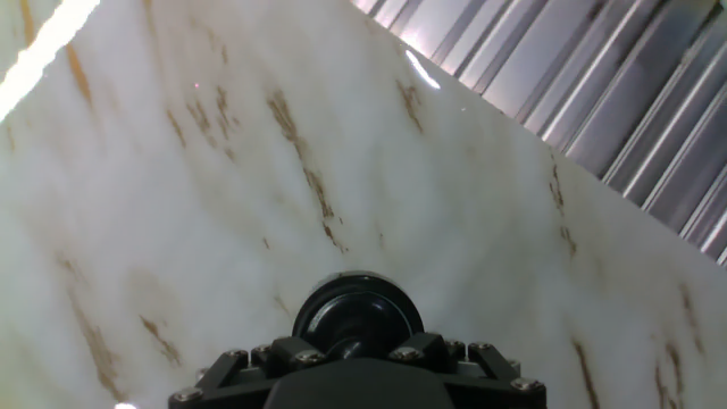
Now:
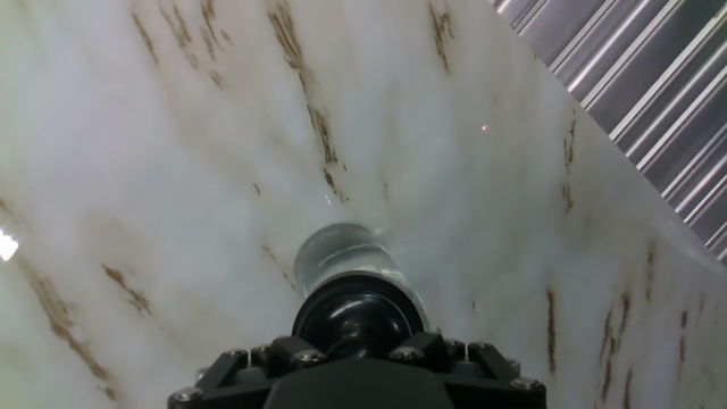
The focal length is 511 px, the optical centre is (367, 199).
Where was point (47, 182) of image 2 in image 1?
[102, 245]
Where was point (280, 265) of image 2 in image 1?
[290, 315]
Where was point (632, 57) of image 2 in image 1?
[600, 104]
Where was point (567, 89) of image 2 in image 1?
[541, 138]
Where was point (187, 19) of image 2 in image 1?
[206, 111]
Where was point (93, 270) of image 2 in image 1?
[133, 322]
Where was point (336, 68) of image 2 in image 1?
[325, 138]
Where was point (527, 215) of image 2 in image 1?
[529, 259]
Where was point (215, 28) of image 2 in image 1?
[227, 116]
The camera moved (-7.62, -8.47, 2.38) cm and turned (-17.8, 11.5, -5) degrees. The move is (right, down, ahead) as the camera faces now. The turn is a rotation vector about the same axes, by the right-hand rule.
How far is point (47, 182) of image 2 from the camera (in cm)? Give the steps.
Match in image 1: (102, 245)
Lens distortion: small
Without the rotation = (102, 245) rotated by (17.8, -11.5, 5) degrees = (-53, 46)
Parallax in y = 46 - 182 = -136 px
Pixels from centre = 46 - 199 = -153 px
Depth = (focal length * move down - pixels from centre * move ahead) / parallax = (511 * (-8.47) - (-153) * 2.38) / (-136) = (-4328.17 - (-364.14)) / (-136) = -3964.03 / (-136) = 29.1 cm
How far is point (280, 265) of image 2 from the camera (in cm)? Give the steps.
Match in image 1: (290, 315)
Lens distortion: small
Without the rotation = (290, 315) rotated by (17.8, -11.5, 5) degrees = (179, 144)
Parallax in y = 144 - 265 = -121 px
Pixels from centre = 144 - 199 = -55 px
Depth = (focal length * move down - pixels from centre * move ahead) / parallax = (511 * (-8.47) - (-55) * 2.38) / (-121) = (-4328.17 - (-130.9)) / (-121) = -4197.27 / (-121) = 34.7 cm
